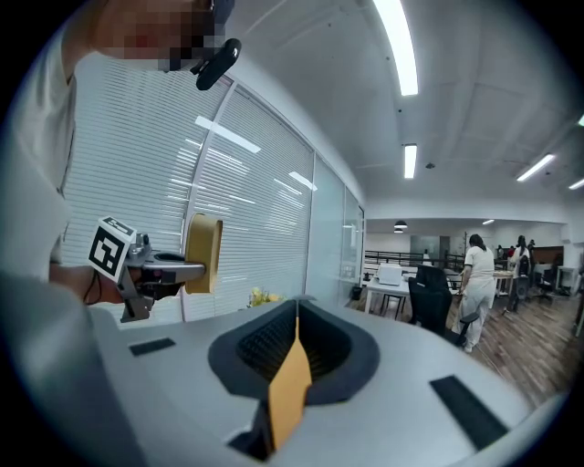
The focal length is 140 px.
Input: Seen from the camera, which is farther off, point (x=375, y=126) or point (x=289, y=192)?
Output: Comparing how far point (x=375, y=126) and point (x=289, y=192) are from the camera, the farther is point (x=375, y=126).
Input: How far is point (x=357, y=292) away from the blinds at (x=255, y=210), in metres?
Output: The distance from point (x=357, y=292) to the blinds at (x=255, y=210) is 3.26 m.
